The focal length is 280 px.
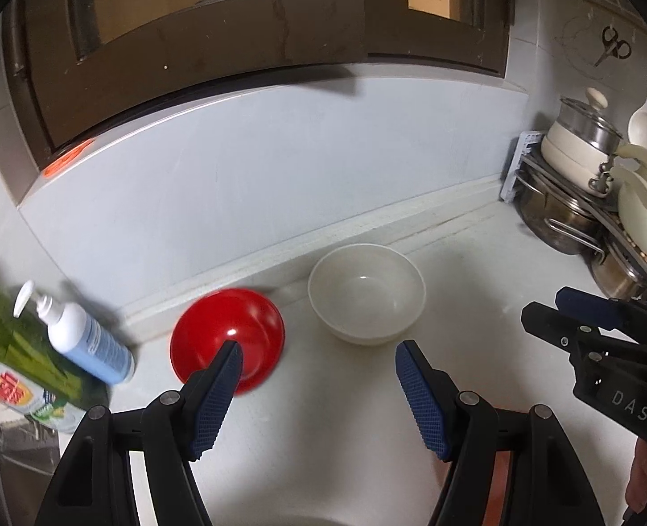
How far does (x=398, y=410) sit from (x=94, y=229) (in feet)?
1.173

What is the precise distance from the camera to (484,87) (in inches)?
11.31

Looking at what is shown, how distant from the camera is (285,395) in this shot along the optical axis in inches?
10.27

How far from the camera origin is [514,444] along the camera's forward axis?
54 mm

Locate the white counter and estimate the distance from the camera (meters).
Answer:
[323, 470], 0.206 meters

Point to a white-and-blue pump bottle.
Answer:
[86, 336]

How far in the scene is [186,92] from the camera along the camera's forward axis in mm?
188

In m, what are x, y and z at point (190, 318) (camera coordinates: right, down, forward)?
(-0.142, 0.058, 0.262)

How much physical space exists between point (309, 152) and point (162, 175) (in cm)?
14.6

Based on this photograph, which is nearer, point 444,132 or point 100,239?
point 100,239

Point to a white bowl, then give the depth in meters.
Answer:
[366,292], 0.344 meters

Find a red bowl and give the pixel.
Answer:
(229,333)

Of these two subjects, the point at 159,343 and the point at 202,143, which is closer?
the point at 202,143

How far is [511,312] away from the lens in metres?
0.309

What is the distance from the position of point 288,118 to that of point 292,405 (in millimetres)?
282

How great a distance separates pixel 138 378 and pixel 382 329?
12.45 inches

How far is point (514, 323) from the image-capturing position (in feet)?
0.975

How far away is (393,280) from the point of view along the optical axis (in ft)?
1.087

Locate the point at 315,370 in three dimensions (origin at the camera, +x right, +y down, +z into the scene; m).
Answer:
(-0.008, 0.116, 0.280)

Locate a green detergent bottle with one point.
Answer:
(6, 363)

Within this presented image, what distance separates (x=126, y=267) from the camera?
0.245m

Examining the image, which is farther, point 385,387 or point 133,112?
point 385,387
